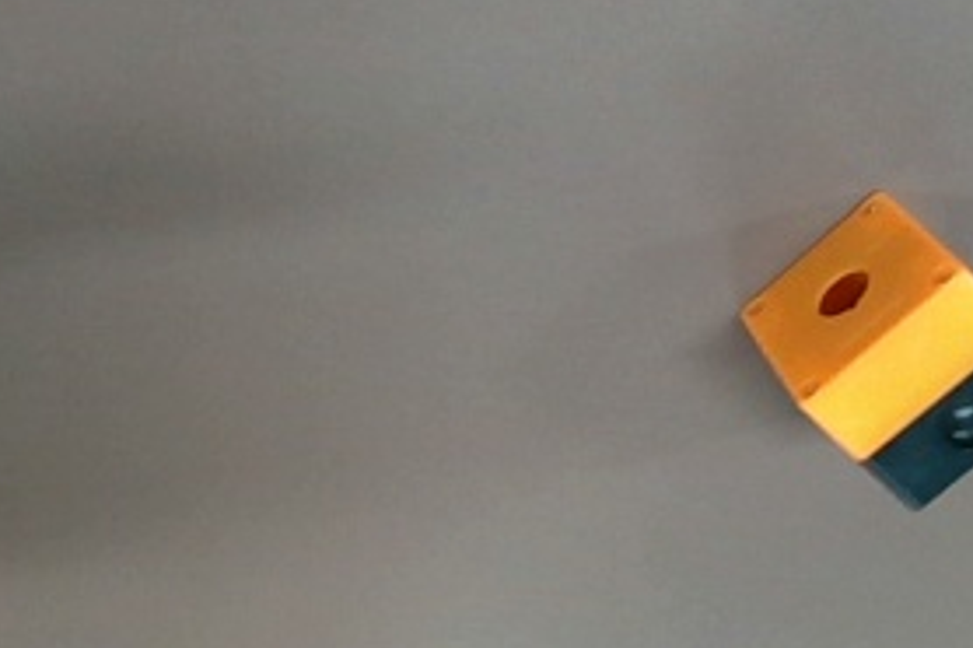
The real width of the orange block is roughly 7 cm.
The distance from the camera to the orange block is 46 cm.
